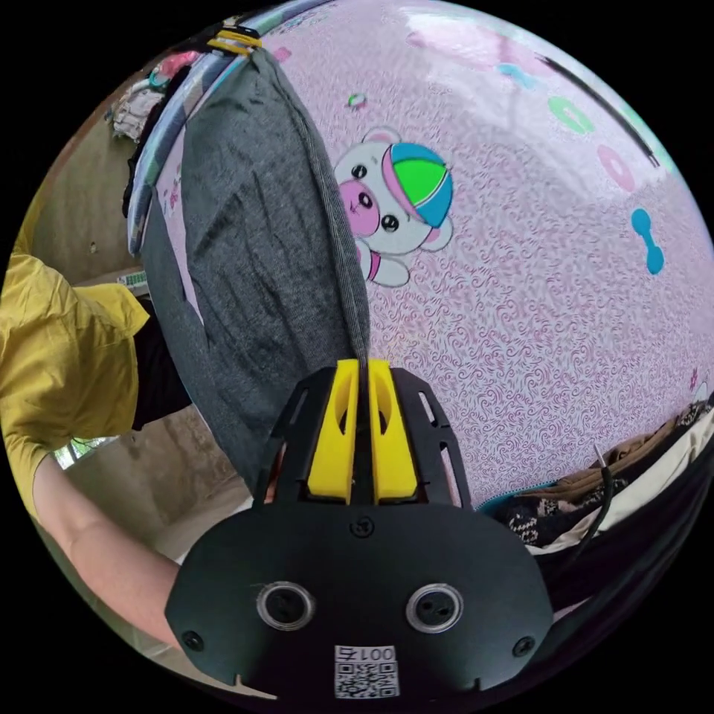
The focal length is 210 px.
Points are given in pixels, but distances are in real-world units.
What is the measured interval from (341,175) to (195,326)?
37.8 centimetres

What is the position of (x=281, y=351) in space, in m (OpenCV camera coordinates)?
(-0.094, -0.015, 0.242)

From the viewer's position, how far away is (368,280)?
0.18 metres

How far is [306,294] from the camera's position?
197 millimetres

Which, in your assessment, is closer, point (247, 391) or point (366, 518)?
point (366, 518)

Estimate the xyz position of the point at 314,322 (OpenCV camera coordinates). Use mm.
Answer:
(-45, -41, 203)

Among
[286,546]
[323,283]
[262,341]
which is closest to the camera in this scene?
[286,546]

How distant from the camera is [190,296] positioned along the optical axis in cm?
32.1

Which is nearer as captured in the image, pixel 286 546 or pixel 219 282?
pixel 286 546

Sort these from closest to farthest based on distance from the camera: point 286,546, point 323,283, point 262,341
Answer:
point 286,546 → point 323,283 → point 262,341

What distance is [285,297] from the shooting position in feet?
0.66

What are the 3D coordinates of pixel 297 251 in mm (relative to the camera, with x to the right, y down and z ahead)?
(-62, -111, 185)

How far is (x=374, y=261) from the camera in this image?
0.17m

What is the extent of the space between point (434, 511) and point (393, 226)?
0.18 meters

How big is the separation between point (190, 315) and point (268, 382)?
258 millimetres

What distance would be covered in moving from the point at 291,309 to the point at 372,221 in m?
0.11

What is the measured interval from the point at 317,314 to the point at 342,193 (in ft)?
0.38

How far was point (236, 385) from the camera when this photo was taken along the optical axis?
31.2cm

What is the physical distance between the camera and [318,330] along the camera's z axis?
205 mm

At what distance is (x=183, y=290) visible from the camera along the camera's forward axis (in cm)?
33.0

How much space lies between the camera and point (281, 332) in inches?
9.10

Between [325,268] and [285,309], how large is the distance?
0.06m

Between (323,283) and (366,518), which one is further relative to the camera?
(323,283)
